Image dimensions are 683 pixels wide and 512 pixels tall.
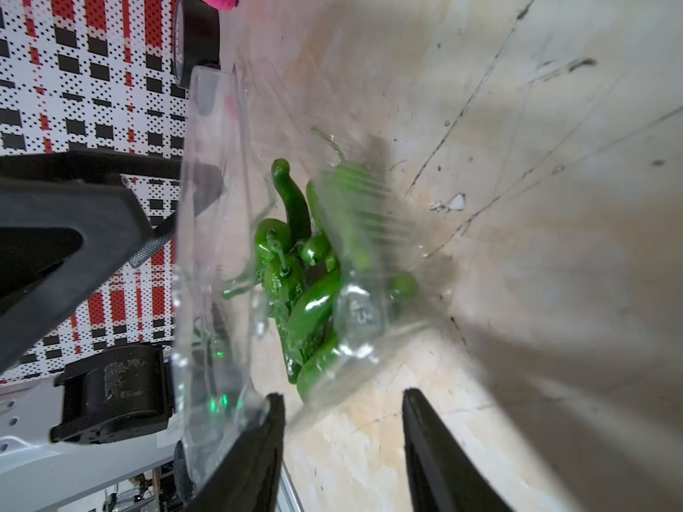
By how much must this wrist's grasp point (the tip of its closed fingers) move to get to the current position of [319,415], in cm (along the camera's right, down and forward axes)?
(-1.5, 5.4, 10.4)

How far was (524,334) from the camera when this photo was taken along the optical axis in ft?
0.311

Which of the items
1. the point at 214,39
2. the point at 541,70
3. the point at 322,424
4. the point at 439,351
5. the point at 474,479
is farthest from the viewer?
the point at 214,39

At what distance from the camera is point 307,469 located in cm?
21.9

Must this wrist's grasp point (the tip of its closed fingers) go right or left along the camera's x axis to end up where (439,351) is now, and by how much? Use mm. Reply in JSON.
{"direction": "right", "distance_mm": 41}

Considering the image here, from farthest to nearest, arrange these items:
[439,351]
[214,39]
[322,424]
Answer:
[214,39] → [322,424] → [439,351]

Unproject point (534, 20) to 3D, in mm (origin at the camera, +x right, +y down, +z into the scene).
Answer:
(59, -67, 87)

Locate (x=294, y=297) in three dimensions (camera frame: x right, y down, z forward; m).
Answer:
(-0.020, 0.017, 0.126)

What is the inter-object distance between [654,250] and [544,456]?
65 millimetres

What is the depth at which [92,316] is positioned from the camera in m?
0.544

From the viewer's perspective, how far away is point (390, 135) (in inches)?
5.38

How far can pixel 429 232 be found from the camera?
12.2 cm

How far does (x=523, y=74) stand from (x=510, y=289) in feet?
0.211

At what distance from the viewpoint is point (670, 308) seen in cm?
6.9

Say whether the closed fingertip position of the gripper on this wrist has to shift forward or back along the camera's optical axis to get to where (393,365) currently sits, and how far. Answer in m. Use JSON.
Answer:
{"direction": "forward", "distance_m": 0.047}

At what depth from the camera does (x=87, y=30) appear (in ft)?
1.301

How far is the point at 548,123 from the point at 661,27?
0.086 feet

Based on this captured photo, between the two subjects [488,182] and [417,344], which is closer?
[488,182]

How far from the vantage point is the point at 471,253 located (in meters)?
0.108

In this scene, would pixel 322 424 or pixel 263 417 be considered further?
pixel 322 424

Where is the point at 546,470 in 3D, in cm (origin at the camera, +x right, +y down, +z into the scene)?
(6.4, 6.3, 9.2)

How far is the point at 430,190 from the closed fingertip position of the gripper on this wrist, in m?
0.088

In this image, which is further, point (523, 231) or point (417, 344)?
point (417, 344)

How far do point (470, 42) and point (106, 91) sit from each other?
544mm

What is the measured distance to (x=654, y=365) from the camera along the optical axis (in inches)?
2.81

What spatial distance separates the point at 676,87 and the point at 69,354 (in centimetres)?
79.3

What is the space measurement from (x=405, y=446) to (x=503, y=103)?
0.363 ft
